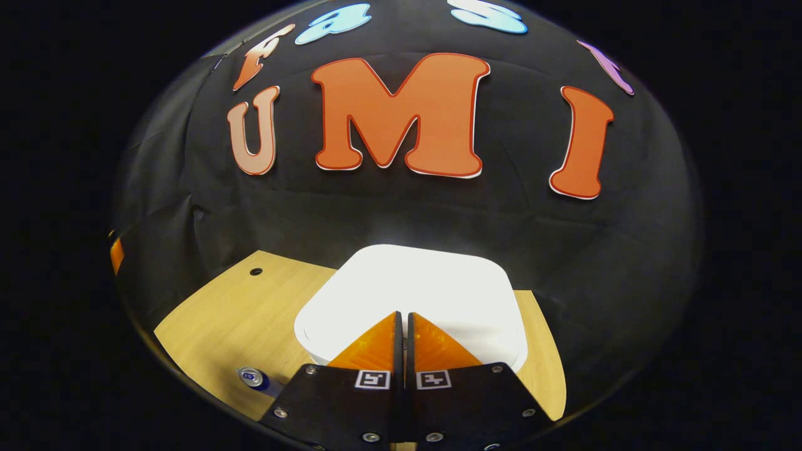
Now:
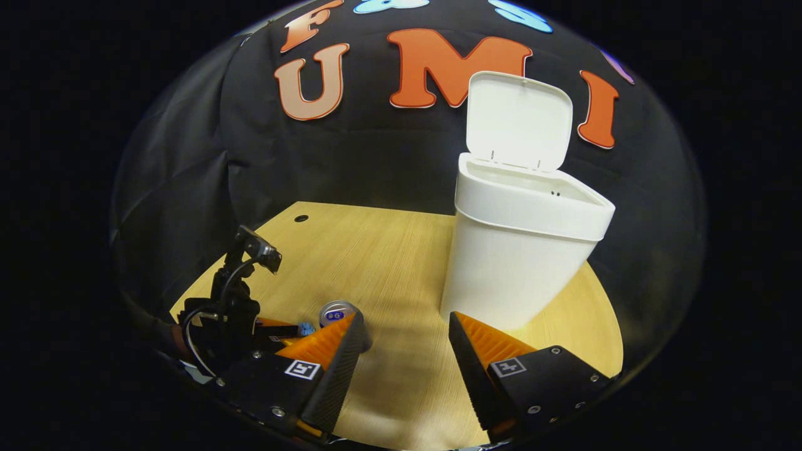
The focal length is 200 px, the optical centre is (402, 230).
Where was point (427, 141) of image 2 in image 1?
[359, 205]
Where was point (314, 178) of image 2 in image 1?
[266, 232]
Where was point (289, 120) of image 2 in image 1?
[241, 171]
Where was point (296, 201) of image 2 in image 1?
[256, 250]
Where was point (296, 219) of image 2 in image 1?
[251, 272]
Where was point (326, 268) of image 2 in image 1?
[264, 330]
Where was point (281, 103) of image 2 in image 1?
[233, 151]
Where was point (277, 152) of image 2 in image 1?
[236, 201]
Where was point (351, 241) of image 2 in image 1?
[289, 305]
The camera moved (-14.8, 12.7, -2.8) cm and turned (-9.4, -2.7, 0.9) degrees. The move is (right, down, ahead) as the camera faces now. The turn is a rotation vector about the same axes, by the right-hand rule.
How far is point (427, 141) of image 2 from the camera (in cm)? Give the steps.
Same point in image 1: (359, 205)
Lens distortion: too large to triangulate
Depth ~ 47.8 cm
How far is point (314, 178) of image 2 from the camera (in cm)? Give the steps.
Same point in image 1: (266, 232)
Lens distortion: too large to triangulate
Depth ~ 66.2 cm
